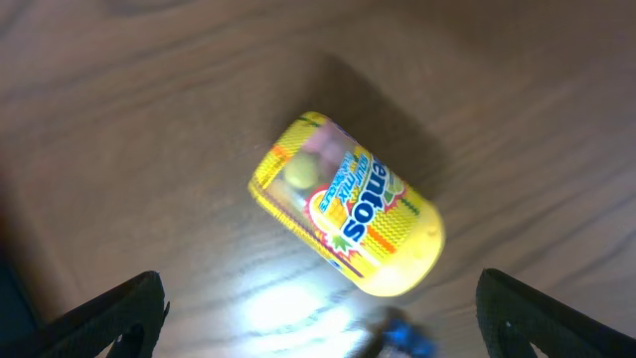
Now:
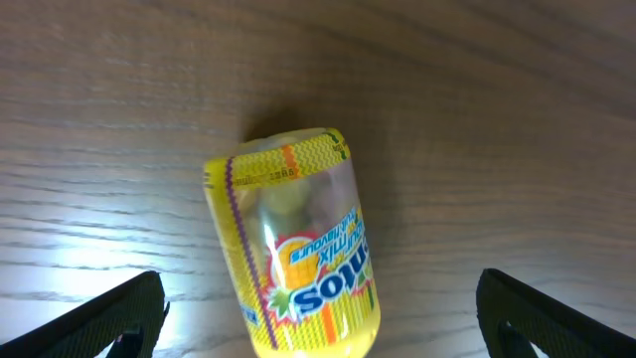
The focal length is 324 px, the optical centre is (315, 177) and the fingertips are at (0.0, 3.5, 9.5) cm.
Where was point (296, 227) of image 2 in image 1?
[315, 187]
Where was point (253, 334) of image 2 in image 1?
[347, 275]
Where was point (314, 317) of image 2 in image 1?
[366, 239]
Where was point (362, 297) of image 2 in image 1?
[398, 209]
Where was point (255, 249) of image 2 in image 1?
[300, 217]
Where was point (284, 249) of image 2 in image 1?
[313, 206]
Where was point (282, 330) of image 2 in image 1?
[354, 261]
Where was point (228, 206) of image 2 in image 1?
[268, 201]
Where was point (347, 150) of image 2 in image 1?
[320, 119]
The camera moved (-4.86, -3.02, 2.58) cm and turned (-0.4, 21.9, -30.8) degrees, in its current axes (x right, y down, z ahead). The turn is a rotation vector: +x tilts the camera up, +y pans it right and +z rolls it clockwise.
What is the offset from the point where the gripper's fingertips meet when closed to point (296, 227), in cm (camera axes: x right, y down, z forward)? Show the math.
Same point in image 1: (315, 187)
Lens distortion: small
Without the rotation = (315, 187) rotated by (0.4, -21.9, 30.8) degrees = (186, 149)
Parallax in x = 186 - 296 = -110 px
Pixels from centre = 186 - 315 = -129 px
Depth = (focal length * move right - pixels from centre * move ahead) / parallax = (324 * (-4.86) - (-129) * 2.58) / (-110) = (-1574.64 - (-332.82)) / (-110) = -1241.82 / (-110) = 11.3 cm
Right of the camera = (x - centre x) * depth / focal length = (296 - 315) * 11.3 / 324 = -0.7 cm
Down from the camera = (y - centre y) * depth / focal length = (227 - 177) * 11.3 / 324 = 1.7 cm
From the fingertips = (right, down, depth) - fingertips = (-0.7, 1.7, 11.3) - (0.0, 3.5, 9.5) = (-0.7, -1.8, 1.8) cm
Between the fingers? no
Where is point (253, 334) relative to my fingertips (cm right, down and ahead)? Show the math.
Same point in image 1: (347, 275)
Lens distortion: small
Without the rotation = (347, 275) rotated by (0.4, -21.9, 30.8) degrees = (167, 248)
Parallax in x = 167 - 253 = -86 px
Pixels from centre = 167 - 315 = -148 px
Depth = (focal length * move right - pixels from centre * move ahead) / parallax = (324 * (-4.86) - (-148) * 2.58) / (-86) = (-1574.64 - (-381.84)) / (-86) = -1192.8 / (-86) = 13.9 cm
Right of the camera = (x - centre x) * depth / focal length = (253 - 315) * 13.9 / 324 = -2.7 cm
Down from the camera = (y - centre y) * depth / focal length = (334 - 177) * 13.9 / 324 = 6.7 cm
From the fingertips = (right, down, depth) - fingertips = (-2.7, 6.7, 13.9) - (0.0, 3.5, 9.5) = (-2.7, 3.2, 4.4) cm
Between the fingers? no
